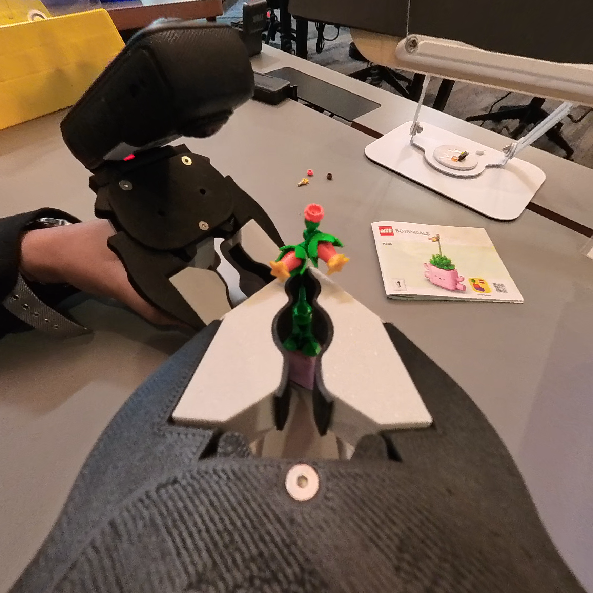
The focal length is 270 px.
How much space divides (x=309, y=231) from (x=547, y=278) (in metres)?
0.30

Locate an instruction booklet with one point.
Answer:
(443, 264)

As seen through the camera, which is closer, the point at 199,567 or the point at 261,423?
the point at 199,567

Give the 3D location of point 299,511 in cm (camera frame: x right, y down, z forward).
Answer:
(0.1, 3.6, 4.7)

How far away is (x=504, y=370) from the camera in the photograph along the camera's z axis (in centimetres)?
22.0

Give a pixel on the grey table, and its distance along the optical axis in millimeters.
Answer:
(506,390), 211 millimeters

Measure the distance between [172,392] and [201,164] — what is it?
150 millimetres

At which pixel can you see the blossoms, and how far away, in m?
[309, 253], 0.110 m

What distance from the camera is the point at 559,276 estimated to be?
0.28 metres

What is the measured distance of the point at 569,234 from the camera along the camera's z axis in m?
0.31

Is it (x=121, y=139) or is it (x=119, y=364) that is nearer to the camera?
(x=121, y=139)

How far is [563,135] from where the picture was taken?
1873 millimetres

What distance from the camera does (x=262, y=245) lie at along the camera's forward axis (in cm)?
19.1

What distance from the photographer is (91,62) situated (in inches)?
17.44

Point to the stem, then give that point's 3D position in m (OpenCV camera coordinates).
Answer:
(302, 317), at (0.003, 0.010, 0.140)

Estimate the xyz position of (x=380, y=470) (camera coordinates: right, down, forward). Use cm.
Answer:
(1.6, 3.3, 5.1)

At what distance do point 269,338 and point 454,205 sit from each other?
35.3cm

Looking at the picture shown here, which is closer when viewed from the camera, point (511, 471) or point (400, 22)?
point (511, 471)

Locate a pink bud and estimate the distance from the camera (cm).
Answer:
[314,211], 10.6 cm

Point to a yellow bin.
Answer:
(38, 66)

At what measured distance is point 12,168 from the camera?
0.36m

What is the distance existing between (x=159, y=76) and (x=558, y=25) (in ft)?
1.08

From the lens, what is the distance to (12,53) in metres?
0.37
